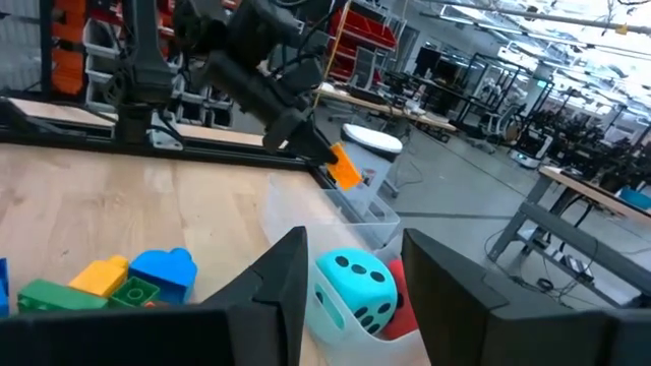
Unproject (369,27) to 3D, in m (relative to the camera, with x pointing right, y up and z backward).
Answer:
(0.605, 2.239, -4.664)

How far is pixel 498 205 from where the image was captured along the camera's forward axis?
3.916 metres

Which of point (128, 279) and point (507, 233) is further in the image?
point (507, 233)

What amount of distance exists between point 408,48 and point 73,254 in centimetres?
580.1

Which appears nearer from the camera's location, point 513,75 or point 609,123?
point 609,123

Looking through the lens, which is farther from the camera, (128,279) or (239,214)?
(239,214)

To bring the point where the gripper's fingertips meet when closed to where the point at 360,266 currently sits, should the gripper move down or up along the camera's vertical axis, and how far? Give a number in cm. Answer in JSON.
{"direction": "down", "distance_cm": 7.4}

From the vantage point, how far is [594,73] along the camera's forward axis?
4734mm

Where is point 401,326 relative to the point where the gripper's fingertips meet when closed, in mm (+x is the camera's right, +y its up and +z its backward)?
(74, -144, -267)

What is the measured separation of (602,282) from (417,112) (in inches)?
70.55

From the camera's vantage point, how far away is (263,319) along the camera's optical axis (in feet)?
0.178

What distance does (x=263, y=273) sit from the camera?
72 mm

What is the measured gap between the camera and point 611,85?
4.629 metres

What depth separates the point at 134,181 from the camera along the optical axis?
1.683 ft

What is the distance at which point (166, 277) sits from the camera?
33.4 centimetres

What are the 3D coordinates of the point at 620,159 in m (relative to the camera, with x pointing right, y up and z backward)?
(2.034, 0.180, -2.252)

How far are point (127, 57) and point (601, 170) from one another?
112.09 inches

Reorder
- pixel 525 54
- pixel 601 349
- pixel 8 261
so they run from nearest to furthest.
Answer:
pixel 601 349 < pixel 8 261 < pixel 525 54

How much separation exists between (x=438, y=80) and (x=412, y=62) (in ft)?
1.733

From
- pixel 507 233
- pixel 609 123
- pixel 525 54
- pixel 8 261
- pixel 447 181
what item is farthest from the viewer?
pixel 525 54

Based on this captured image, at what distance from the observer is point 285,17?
38.1 centimetres

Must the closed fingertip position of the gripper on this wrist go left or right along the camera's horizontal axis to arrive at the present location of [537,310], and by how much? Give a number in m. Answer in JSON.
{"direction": "right", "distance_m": 0.026}

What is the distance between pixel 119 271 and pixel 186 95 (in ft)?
6.420

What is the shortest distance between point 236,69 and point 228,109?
1.916m

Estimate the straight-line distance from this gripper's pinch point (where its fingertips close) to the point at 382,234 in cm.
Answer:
39.8

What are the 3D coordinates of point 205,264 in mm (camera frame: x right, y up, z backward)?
(-152, -100, -410)

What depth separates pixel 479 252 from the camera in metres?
2.651
